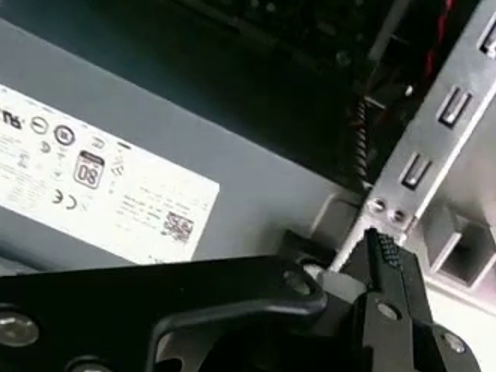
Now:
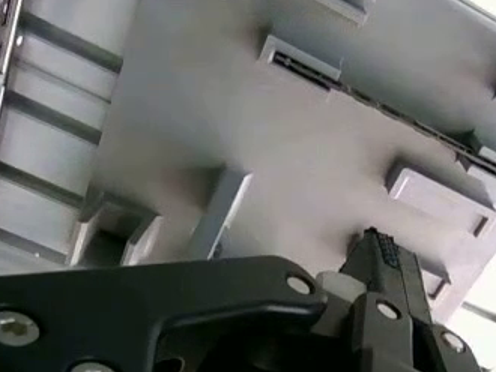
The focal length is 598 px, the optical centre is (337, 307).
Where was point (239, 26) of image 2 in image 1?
out of view
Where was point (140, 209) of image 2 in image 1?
[473, 220]
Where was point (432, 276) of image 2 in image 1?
out of view
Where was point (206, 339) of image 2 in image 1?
on the gripper
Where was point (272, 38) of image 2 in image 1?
out of view
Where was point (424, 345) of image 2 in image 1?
on the gripper
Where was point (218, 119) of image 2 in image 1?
out of view
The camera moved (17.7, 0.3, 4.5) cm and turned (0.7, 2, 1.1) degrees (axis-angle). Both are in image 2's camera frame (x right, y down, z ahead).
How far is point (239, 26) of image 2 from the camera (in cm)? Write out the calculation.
Match in image 1: out of view, so can't triangulate
Estimated depth ≈ 27.7 cm
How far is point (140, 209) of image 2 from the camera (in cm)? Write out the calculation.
Match in image 1: (473, 220)
Lens distortion: small
Without the rotation = (473, 220) rotated by (-0.7, -2, -1.1) degrees = (449, 226)
Shift in x = 449 − 140 = 309 px
Pixels from centre = 449 − 337 = 112 px
Depth = (focal length × move right − pixels from centre × move ahead) / shift = (598 × 17.7 − 112 × 4.5) / 309 = (10584.6 − 504) / 309 = 10080.6 / 309 = 32.6 cm
